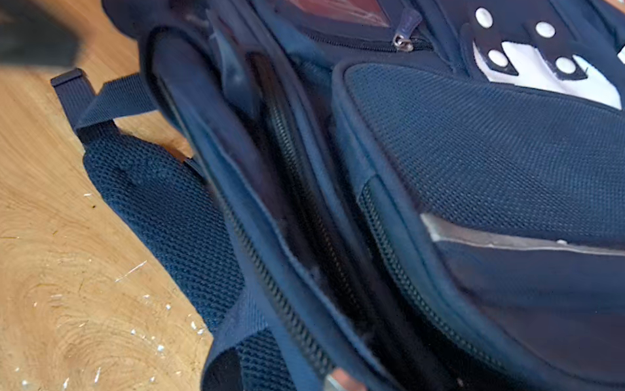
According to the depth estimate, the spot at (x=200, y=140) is 0.15 m from the camera.
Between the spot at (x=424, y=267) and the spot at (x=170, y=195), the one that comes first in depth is the spot at (x=424, y=267).
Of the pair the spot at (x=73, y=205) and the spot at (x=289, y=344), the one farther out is the spot at (x=73, y=205).
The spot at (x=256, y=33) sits 0.21 m from the camera.
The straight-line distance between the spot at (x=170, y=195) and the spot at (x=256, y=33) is 0.13 m.
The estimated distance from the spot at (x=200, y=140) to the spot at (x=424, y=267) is 0.08 m.
